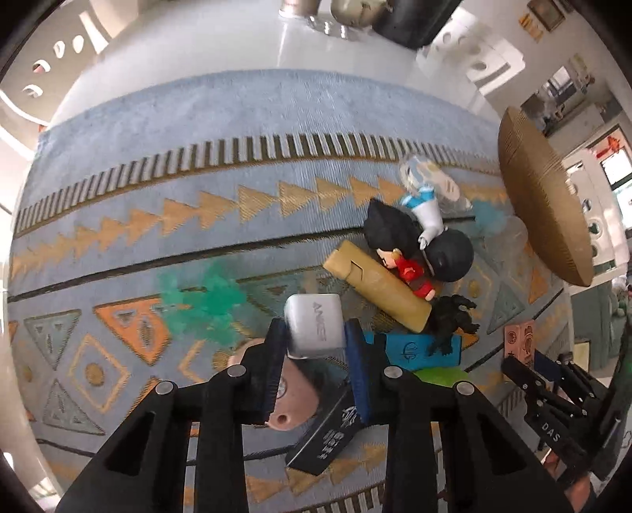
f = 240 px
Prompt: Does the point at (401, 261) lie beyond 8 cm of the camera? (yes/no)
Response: yes

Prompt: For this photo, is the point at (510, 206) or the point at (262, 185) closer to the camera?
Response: the point at (262, 185)

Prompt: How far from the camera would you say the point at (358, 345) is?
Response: roughly 9.5 cm

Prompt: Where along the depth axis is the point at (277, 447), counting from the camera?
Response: roughly 11.2 cm

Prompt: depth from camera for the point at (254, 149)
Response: roughly 15.8 cm

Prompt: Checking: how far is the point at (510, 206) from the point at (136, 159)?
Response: roughly 39.3 cm

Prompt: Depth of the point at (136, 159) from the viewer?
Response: roughly 13.5 cm

